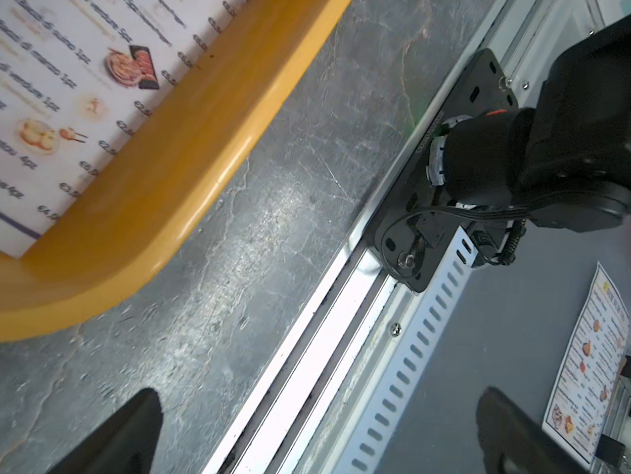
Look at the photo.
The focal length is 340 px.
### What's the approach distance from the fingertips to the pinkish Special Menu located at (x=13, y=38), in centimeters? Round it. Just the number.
9

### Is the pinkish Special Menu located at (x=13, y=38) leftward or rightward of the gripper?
left

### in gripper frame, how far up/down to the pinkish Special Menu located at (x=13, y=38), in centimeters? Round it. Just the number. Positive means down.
-9

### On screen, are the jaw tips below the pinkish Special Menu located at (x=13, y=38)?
yes

